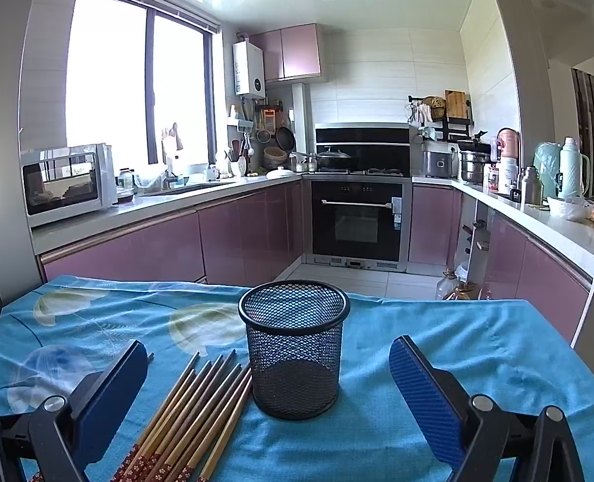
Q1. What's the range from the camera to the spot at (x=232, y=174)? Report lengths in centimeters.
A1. 243.5 centimeters

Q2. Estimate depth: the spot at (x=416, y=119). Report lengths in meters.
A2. 2.476 meters

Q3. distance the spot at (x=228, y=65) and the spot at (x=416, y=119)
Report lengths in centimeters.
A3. 176.0 centimeters

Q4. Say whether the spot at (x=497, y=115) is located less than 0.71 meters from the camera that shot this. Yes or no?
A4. no

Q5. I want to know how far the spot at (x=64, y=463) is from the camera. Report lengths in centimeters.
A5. 3.5 centimeters

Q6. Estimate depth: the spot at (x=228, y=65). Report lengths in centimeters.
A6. 227.2 centimeters

